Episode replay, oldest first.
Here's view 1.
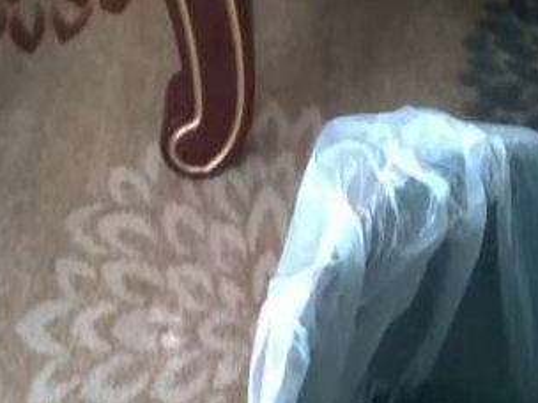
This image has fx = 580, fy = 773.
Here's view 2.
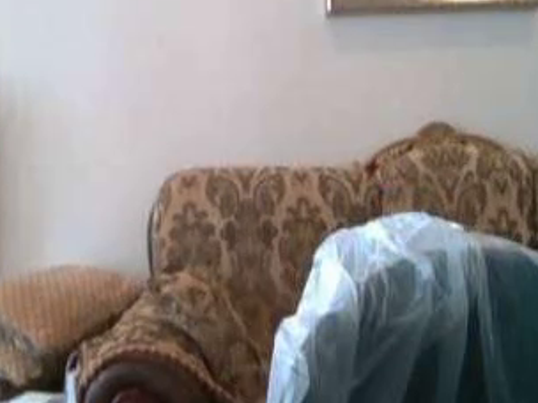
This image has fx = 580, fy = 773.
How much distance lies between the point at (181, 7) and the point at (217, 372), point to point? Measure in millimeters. 1176 mm
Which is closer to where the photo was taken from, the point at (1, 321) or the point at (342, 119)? The point at (1, 321)
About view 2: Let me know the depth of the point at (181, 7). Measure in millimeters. 2192 mm
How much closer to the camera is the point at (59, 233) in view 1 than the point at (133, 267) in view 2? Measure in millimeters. 1557 mm
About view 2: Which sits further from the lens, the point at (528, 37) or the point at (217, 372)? The point at (528, 37)
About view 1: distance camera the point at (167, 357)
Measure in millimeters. 552 mm
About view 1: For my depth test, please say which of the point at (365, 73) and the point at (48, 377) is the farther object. The point at (365, 73)
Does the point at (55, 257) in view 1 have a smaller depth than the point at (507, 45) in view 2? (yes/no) Yes
